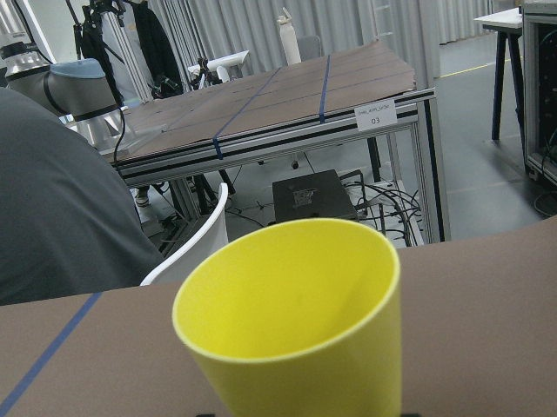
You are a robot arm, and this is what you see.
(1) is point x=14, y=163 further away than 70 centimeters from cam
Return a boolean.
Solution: False
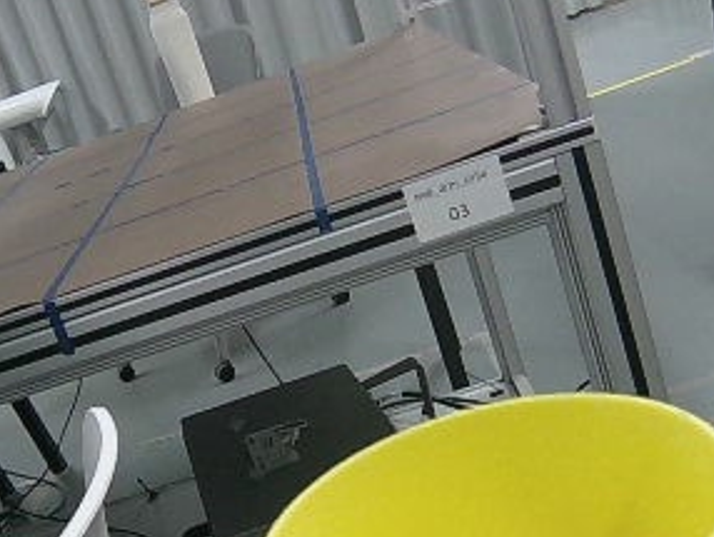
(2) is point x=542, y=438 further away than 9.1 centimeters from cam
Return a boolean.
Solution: True
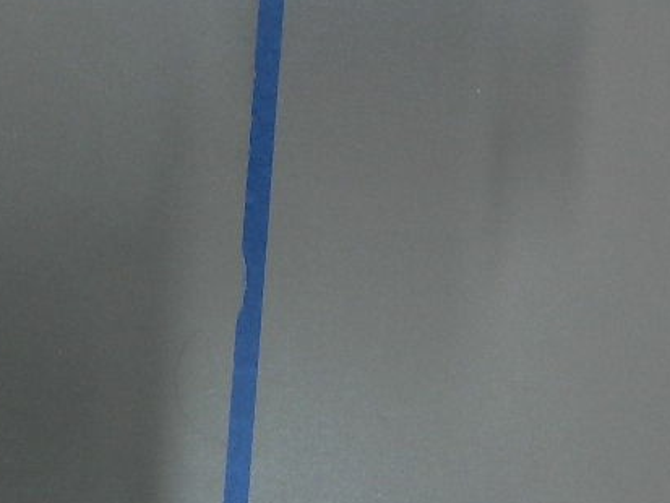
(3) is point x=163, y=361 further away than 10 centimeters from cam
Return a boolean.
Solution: True
